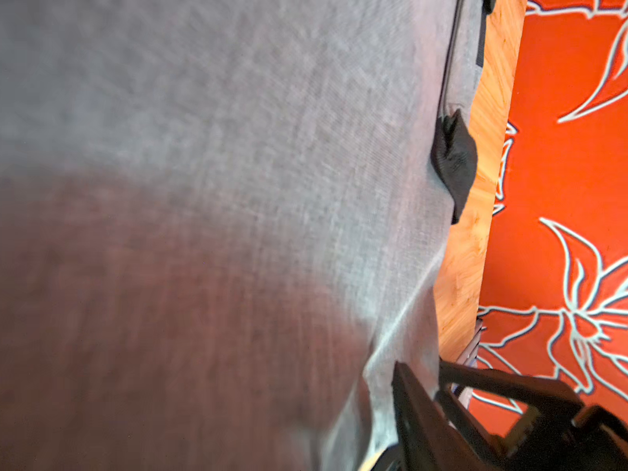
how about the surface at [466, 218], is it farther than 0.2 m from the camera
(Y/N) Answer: Y
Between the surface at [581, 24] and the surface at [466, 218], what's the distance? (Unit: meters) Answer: Around 0.405 m.
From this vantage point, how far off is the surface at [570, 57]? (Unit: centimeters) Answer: I'd say 41.4 cm.
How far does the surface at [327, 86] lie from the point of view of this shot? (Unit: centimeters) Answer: The camera is 7.3 cm from the surface at [327, 86].
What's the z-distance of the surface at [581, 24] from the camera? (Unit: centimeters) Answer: About 40.3 cm.
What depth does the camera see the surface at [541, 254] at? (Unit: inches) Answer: Around 17.7 in.
